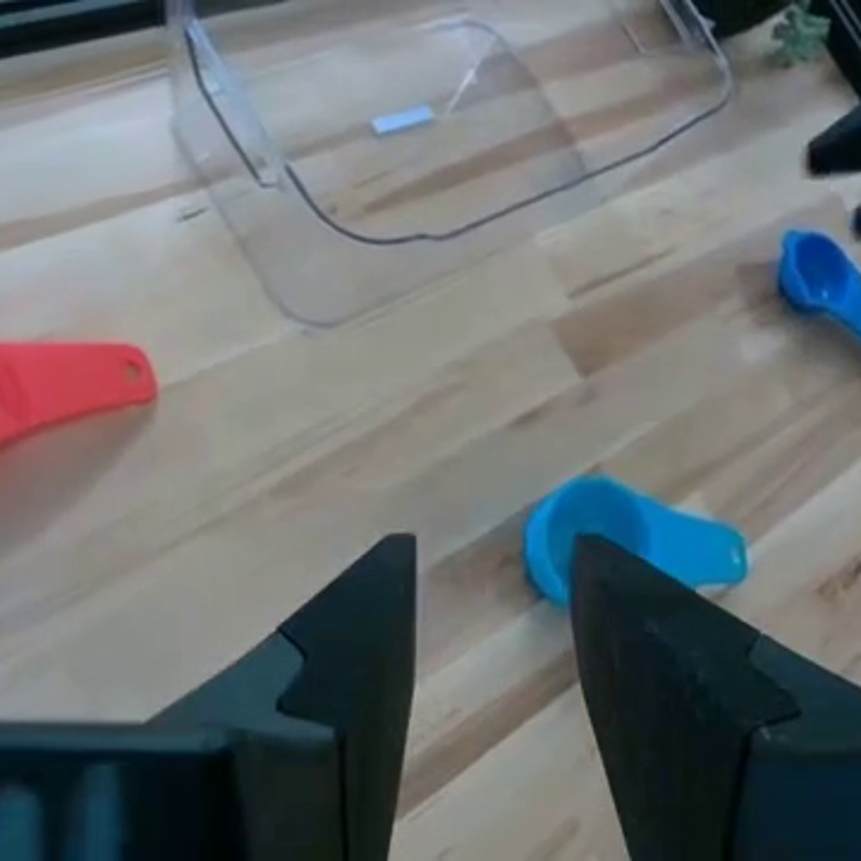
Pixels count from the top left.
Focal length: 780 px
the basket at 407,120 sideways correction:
Left: 2.7 centimeters
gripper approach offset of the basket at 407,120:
39.2 centimeters
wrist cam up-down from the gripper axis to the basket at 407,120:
Up: 7.5 centimeters
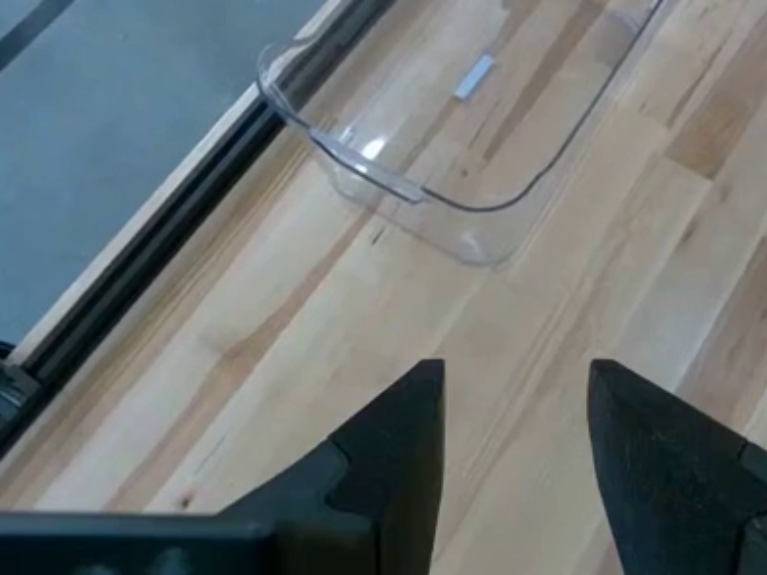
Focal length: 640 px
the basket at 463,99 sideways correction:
Left: 1.4 centimeters
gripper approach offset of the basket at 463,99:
37.8 centimeters
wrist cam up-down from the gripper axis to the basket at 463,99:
Up: 2.2 centimeters
